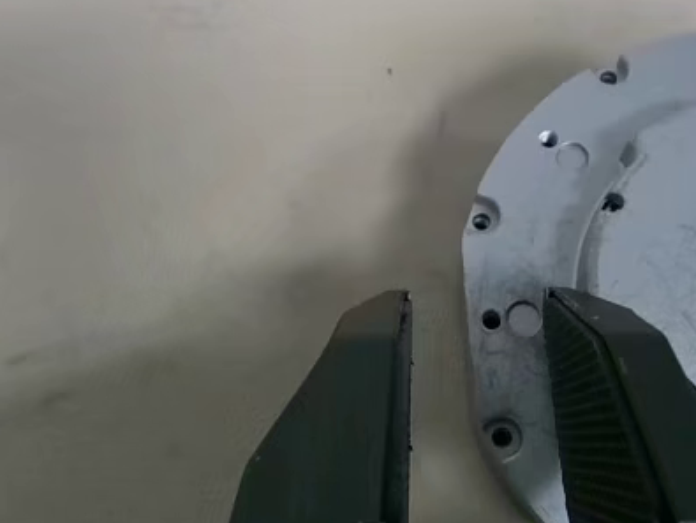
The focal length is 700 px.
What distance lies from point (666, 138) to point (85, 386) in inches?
3.98

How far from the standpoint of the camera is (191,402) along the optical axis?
115 mm

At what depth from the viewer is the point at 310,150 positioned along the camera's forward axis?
137 mm

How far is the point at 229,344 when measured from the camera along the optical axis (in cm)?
12.0

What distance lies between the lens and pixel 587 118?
0.112 m

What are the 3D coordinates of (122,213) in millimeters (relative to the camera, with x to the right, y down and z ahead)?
(-39, -8, 125)

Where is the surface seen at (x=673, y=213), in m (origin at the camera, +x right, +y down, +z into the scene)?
(0.051, -0.008, 0.105)

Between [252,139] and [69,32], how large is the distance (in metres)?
0.040

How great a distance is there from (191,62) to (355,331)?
80 millimetres

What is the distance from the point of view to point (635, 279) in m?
0.102

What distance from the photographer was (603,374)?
7.1 centimetres

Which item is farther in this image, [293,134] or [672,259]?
[293,134]

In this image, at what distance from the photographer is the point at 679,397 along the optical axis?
0.215 feet

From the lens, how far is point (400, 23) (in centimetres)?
15.2

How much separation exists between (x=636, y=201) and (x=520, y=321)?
27mm

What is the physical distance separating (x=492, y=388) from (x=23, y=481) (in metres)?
0.070

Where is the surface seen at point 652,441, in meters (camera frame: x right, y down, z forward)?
(0.028, 0.017, 0.061)

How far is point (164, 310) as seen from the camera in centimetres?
12.0
